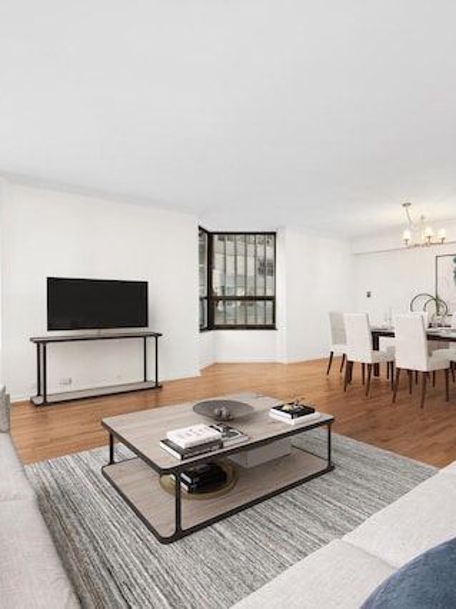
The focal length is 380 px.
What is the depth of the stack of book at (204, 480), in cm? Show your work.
Opposite edges: (181, 485), (227, 472)
Actual size ≈ 26.1 cm
Size in the image = √((227 - 181)² + (485 - 472)²) = 48 px
Distance from the camera = focal length · actual size / size in the image = 380 · 26.1 / 48 = 206.6 cm
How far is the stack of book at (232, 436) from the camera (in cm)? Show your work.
Opposite edges: (211, 425), (248, 439)
Actual size ≈ 20.2 cm
Size in the image = √((248 - 211)² + (439 - 425)²) = 40 px
Distance from the camera = focal length · actual size / size in the image = 380 · 20.2 / 40 = 191.9 cm
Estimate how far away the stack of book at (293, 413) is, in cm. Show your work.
Opposite edges: (268, 413), (319, 413)
Actual size ≈ 30.1 cm
Size in the image = 319 - 268 = 51 px
Distance from the camera = focal length · actual size / size in the image = 380 · 30.1 / 51 = 224.3 cm
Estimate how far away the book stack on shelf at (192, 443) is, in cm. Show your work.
Opposite edges: (164, 448), (221, 433)
Actual size ≈ 28.1 cm
Size in the image = √((221 - 164)² + (448 - 433)²) = 59 px
Distance from the camera = focal length · actual size / size in the image = 380 · 28.1 / 59 = 181.0 cm
